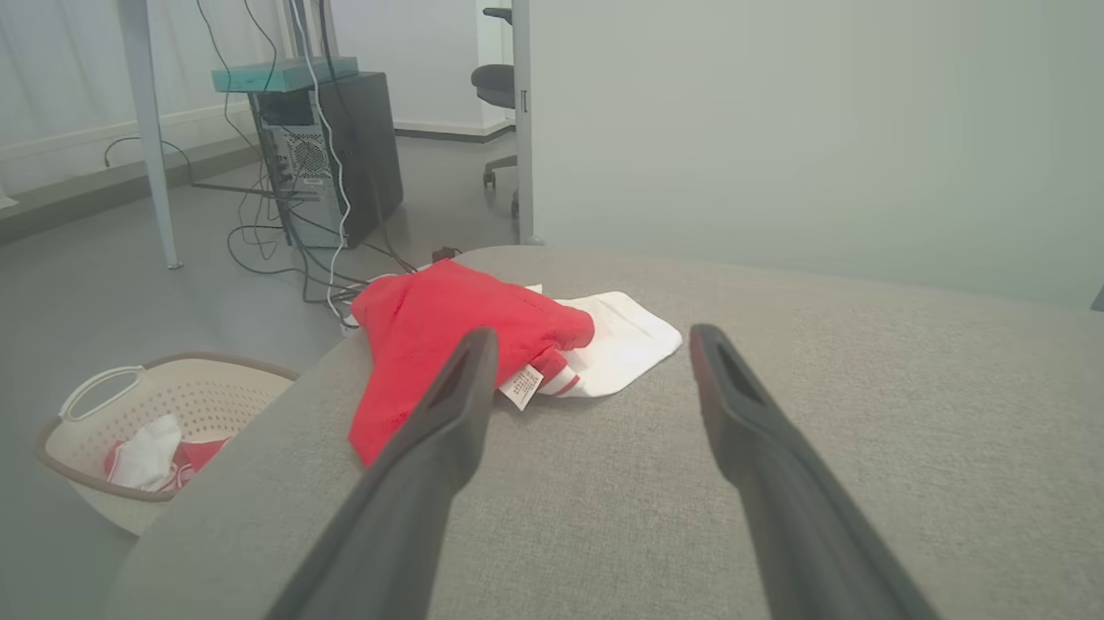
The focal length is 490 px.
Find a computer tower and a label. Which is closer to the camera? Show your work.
Computer tower: at (354, 94), depth ~ 144.5 cm
Label: at (520, 385), depth ~ 31.4 cm
Depths: 31.4 < 144.5
Closer to the camera: label
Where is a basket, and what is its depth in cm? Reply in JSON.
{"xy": [213, 388], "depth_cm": 75.5}
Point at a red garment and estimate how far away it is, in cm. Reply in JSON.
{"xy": [420, 309], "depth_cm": 35.5}
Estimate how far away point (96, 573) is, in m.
0.602
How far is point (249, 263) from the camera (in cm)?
143.0
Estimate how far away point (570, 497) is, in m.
0.269
